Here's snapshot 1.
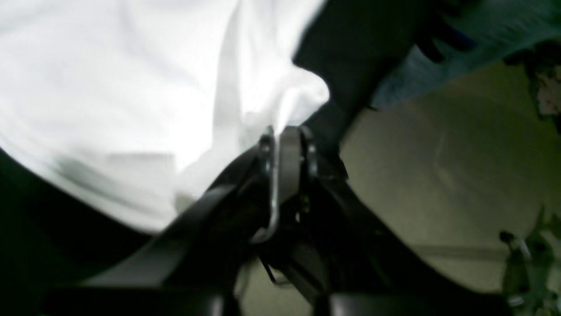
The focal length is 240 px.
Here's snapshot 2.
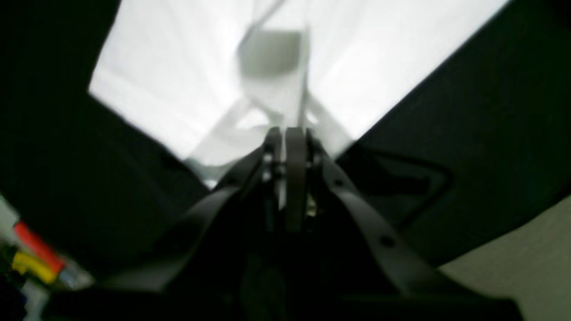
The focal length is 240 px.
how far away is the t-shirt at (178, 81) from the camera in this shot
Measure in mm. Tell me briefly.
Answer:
Approximately 166 mm.
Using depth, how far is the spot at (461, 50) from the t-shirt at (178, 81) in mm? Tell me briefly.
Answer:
Estimated: 173 mm.
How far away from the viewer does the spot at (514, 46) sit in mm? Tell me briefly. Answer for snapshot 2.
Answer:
Approximately 126 mm.
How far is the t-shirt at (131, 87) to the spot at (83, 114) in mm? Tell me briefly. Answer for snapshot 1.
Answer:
Best guess: 39 mm.
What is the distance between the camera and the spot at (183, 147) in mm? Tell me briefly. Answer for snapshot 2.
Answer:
It's roughly 186 mm from the lens.
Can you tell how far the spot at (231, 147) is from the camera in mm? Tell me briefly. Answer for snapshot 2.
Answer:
Looks like 179 mm.
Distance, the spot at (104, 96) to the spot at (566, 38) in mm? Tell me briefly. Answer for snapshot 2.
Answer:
Somewhere around 289 mm.
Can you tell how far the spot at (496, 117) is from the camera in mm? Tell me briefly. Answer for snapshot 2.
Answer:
I'd estimate 141 mm.
